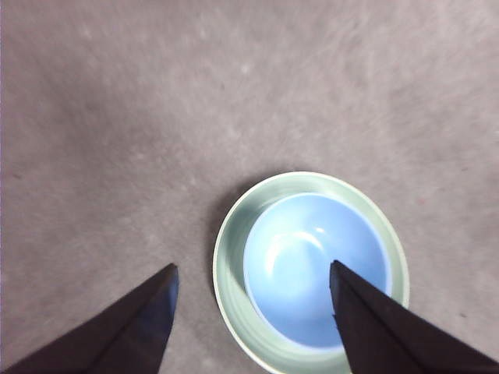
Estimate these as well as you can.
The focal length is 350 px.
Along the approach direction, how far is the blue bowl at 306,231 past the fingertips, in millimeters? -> 228 millimeters
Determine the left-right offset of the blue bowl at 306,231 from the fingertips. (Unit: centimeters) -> right by 5 centimeters
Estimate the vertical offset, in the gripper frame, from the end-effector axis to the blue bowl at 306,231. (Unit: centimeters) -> down by 10 centimeters
